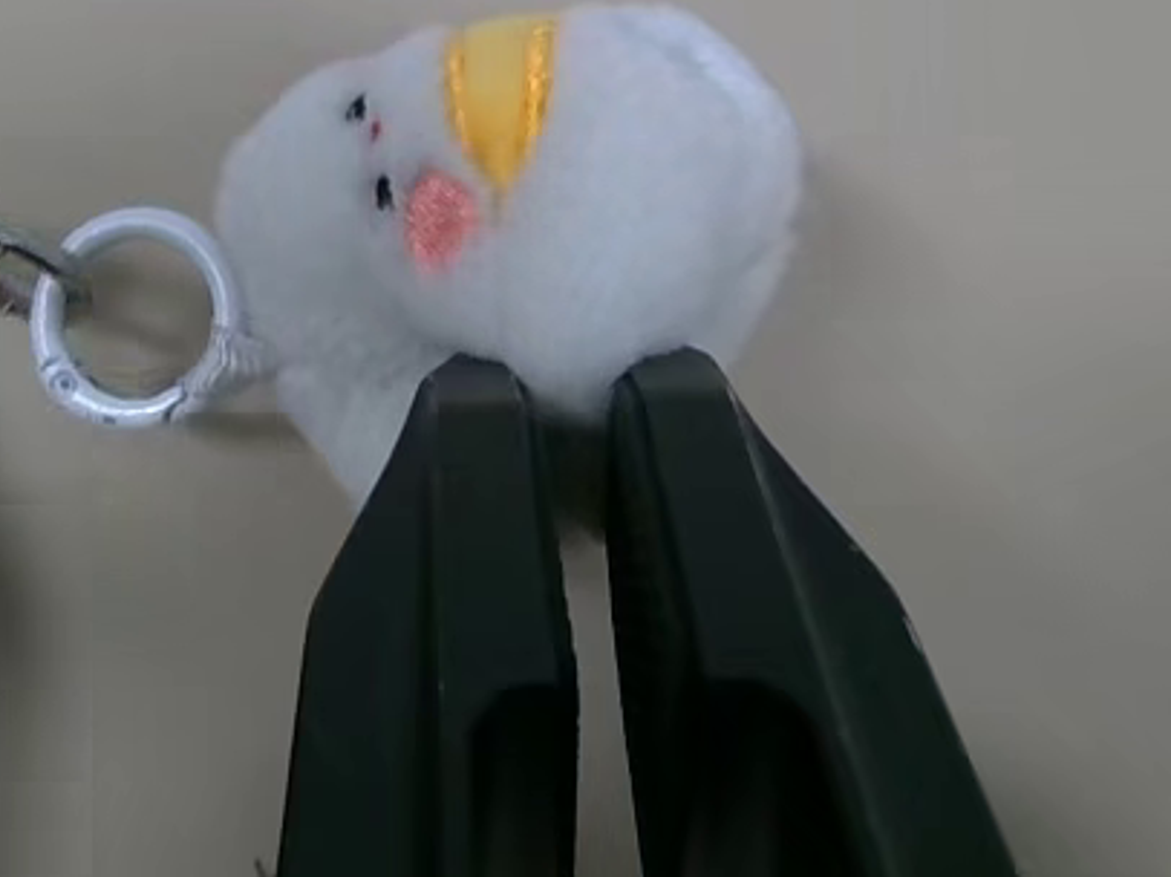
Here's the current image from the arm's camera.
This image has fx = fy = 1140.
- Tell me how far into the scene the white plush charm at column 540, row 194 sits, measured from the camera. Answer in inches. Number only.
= 3.5
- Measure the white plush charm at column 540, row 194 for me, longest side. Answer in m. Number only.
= 0.051
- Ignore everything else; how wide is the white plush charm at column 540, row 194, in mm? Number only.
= 35
